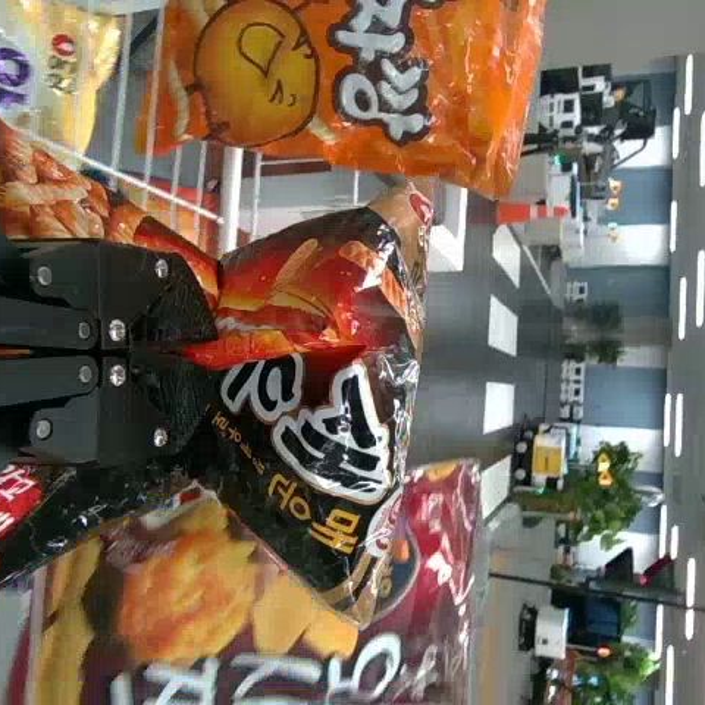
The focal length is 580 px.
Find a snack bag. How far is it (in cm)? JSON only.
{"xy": [407, 87], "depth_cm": 32.0}
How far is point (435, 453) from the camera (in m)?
4.442
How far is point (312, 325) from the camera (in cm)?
18.2
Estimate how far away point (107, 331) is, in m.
0.133
